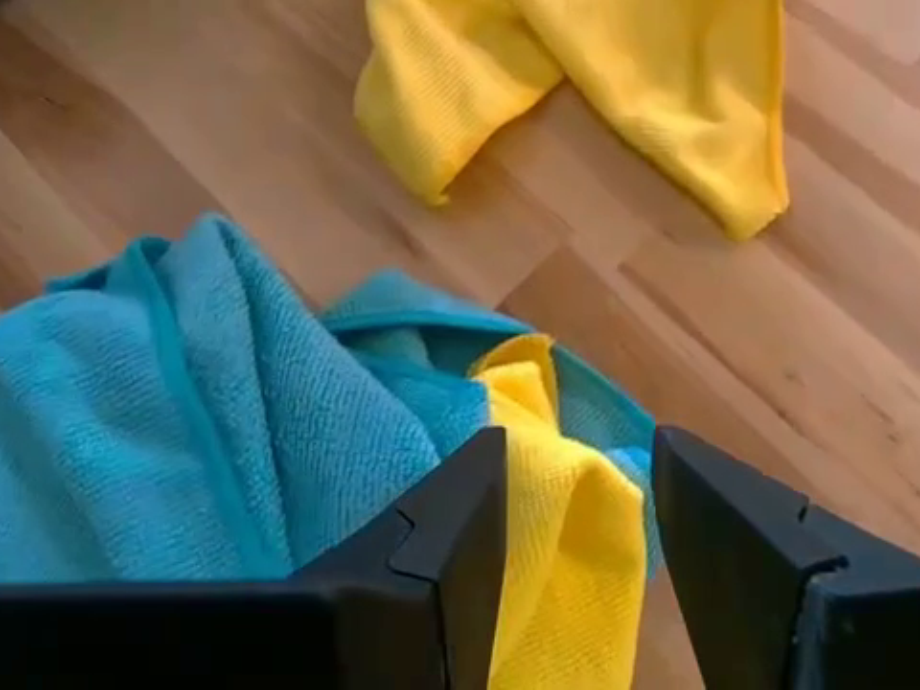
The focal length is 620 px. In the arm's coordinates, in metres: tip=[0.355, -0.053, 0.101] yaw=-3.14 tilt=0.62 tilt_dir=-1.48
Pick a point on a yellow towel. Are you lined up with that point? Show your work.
Yellow towel: pixel (673, 60)
Spot straight below the gripper: (584, 471)
Offset right in the picture: about 0.038 m
Offset up in the picture: about 0.161 m
Picture right, in the arm's axes = (cos(yaw), sin(yaw)) = (cos(-3.14), sin(-3.14)) = (-1.000, -0.002)
Picture up, in the arm's axes = (-sin(yaw), cos(yaw)) = (0.002, -1.000)
Move = offset right * picture right + offset up * picture up = 0.038 * (-1.000, -0.002) + 0.161 * (0.002, -1.000) = (-0.038, -0.161) m
Target = tip + move = (0.355, -0.053) + (-0.038, -0.161) = (0.317, -0.214) m
Distance to move = sqrt((-0.038)^2 + (-0.161)^2) = 0.165 m
Lined up (within 0.02 m)? 0.165 >= 0.02, so no
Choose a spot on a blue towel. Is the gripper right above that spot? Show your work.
Blue towel: pixel (186, 424)
Spot straight below the gripper: (584, 471)
Offset right in the picture: about -0.101 m
Offset up in the picture: about 0.010 m
Picture right, in the arm's axes = (cos(yaw), sin(yaw)) = (cos(-3.14), sin(-3.14)) = (-1.000, -0.002)
Picture up, in the arm's axes = (-sin(yaw), cos(yaw)) = (0.002, -1.000)
Move = offset right * picture right + offset up * picture up = -0.101 * (-1.000, -0.002) + 0.010 * (0.002, -1.000) = (0.101, -0.010) m
Target = tip + move = (0.355, -0.053) + (0.101, -0.010) = (0.456, -0.063) m
Distance to move = sqrt(0.101^2 + (-0.010)^2) = 0.101 m
Lined up (within 0.02 m)? 0.101 >= 0.02, so no
